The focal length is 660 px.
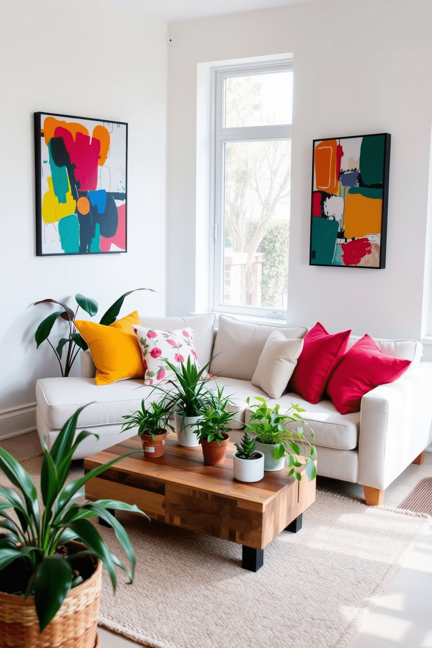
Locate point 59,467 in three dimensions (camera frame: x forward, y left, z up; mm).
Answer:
(1809, 431, -394)

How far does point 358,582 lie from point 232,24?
154 inches

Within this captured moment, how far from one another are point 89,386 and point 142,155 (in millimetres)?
2036

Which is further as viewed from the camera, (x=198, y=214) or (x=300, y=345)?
(x=198, y=214)

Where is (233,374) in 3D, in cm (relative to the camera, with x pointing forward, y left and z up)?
(425, -11, -32)

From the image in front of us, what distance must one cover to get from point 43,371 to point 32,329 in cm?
32

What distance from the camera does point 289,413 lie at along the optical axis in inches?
140

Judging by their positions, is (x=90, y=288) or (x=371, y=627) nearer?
(x=371, y=627)

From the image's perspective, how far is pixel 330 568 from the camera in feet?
8.95

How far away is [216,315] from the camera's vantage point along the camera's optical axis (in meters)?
5.25

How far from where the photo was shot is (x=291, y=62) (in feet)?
15.5

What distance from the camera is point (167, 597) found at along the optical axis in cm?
248

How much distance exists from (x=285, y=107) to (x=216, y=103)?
636 mm

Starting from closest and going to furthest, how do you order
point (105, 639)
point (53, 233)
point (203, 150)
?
point (105, 639), point (53, 233), point (203, 150)

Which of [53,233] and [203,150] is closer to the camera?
[53,233]

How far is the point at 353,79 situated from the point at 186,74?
55.2 inches

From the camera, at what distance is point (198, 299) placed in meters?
5.30

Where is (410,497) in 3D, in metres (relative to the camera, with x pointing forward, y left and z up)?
(3.46, -1.02, -0.91)

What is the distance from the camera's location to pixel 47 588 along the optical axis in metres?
1.55

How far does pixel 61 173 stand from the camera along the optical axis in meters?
4.39

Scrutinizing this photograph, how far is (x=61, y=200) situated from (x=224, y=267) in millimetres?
1495

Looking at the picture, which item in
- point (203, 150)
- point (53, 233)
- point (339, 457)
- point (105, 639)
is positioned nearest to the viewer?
point (105, 639)

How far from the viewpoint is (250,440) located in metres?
2.75
